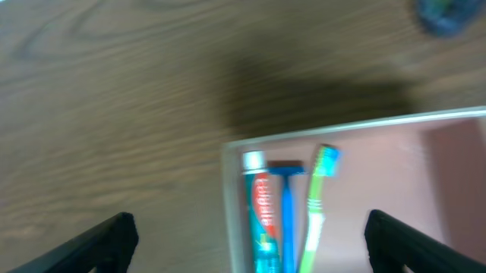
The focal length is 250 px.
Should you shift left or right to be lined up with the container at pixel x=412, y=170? Right.
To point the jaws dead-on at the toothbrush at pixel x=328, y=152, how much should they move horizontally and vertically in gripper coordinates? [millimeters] 89 mm to the right; 58 mm down.
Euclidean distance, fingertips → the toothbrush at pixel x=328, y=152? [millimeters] Roughly 189 mm.
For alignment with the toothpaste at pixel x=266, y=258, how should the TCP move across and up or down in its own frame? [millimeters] 22 mm to the right; 144 mm down.
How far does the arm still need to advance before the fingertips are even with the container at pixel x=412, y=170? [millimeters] Roughly 140 mm.
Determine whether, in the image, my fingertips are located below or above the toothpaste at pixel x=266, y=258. Above.
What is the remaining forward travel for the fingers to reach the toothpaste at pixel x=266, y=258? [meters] Roughly 0.096 m.
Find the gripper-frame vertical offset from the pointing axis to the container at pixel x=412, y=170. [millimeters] 69 mm down.
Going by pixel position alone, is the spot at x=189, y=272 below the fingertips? Yes.
